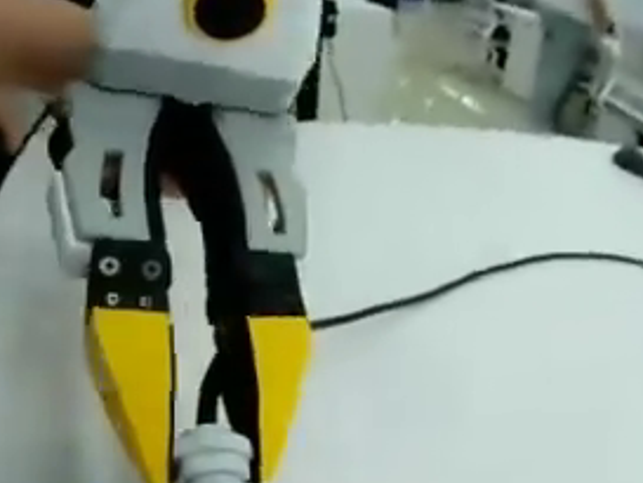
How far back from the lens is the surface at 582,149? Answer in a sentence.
The camera is 817 mm from the surface at 582,149.

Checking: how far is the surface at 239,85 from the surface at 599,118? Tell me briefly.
3915 mm or so.

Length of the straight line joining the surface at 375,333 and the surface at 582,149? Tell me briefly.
689 mm or so.

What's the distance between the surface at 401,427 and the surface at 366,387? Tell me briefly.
approx 35 mm

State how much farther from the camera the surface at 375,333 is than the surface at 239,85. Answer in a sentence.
I'd say 180 mm.

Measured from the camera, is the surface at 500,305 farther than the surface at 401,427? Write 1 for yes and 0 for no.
1

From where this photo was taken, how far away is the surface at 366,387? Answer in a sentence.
It's 304 mm away.

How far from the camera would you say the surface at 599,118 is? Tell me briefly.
3296 mm.

